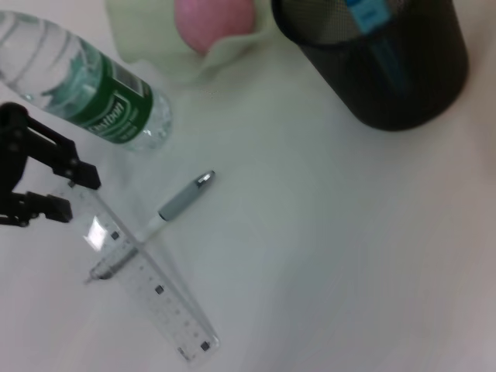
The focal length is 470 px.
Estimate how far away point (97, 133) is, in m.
0.38
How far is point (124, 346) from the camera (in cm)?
36.4
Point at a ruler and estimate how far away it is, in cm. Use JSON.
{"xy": [178, 318], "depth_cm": 34.6}
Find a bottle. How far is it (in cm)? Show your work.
Pixel: (49, 65)
Opposite edges: (60, 117), (97, 49)
Size in the image = sqrt((97 - 60)**2 + (117 - 49)**2) = 77 px
Real size ~ 5.7 cm
Depth = focal length * real size / size in the image = 470 * 5.7 / 77 = 34.8 cm
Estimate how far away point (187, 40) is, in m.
0.37
